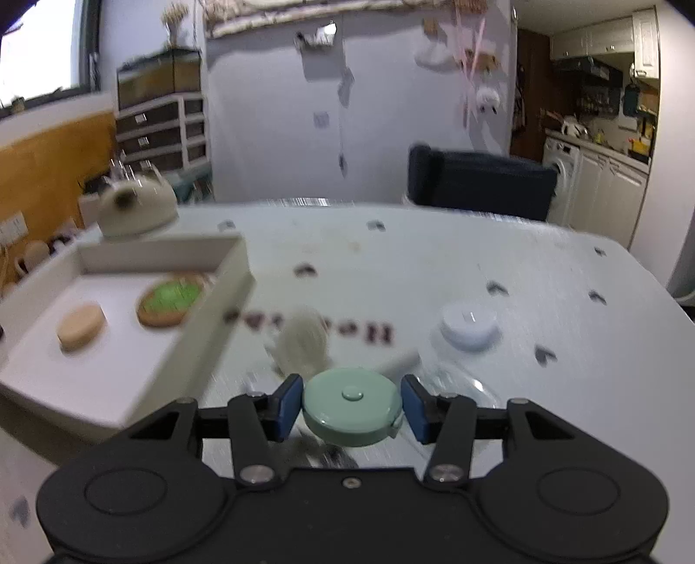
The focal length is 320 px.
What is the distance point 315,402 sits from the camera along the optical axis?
0.118 metres

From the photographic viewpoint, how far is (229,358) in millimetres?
270

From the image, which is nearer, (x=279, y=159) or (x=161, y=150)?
(x=161, y=150)

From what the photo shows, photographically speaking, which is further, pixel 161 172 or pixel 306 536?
pixel 161 172

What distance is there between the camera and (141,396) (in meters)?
0.163

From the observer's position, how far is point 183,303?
31.2 cm

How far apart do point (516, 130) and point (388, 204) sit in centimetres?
239.6

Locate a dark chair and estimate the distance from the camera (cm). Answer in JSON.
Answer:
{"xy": [478, 182], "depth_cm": 66.8}

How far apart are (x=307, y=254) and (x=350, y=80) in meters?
0.871

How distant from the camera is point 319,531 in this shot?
0.041 m

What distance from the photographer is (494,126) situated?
0.950 metres

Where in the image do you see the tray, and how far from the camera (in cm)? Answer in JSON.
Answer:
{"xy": [216, 313], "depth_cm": 28.7}

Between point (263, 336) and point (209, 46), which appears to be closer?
point (263, 336)

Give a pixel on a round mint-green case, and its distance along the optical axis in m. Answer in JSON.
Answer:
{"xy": [351, 405], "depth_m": 0.117}

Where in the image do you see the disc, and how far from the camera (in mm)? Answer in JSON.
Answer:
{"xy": [81, 326], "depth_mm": 261}

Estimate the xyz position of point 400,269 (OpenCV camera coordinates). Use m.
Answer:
(0.056, -0.039, 0.399)

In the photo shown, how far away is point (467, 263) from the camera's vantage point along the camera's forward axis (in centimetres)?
41.3

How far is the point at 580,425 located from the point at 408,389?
0.197m

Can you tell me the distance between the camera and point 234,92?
3.245 feet

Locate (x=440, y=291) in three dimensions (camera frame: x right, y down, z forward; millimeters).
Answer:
(96, -10, 357)

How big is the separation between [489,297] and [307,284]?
8.25 inches

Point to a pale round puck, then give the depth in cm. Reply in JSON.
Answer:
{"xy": [469, 326], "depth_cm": 28.3}
